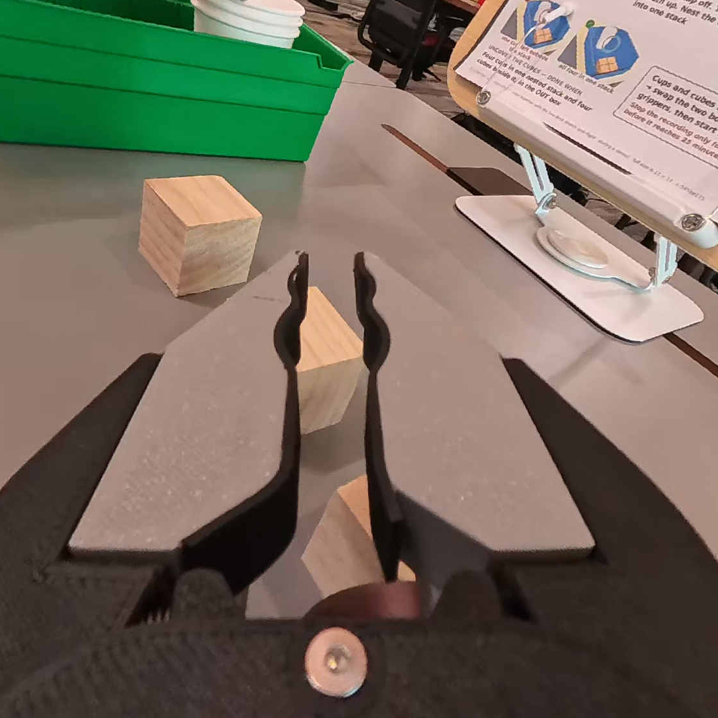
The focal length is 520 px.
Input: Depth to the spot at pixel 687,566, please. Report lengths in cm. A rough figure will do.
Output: approx. 7 centimeters
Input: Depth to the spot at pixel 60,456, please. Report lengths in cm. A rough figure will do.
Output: approx. 7 centimeters
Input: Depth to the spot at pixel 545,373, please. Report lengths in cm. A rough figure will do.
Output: approx. 36 centimeters
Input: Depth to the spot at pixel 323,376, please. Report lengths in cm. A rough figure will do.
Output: approx. 23 centimeters
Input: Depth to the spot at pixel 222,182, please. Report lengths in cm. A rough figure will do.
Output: approx. 31 centimeters
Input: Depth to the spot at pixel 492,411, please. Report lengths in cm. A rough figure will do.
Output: approx. 9 centimeters
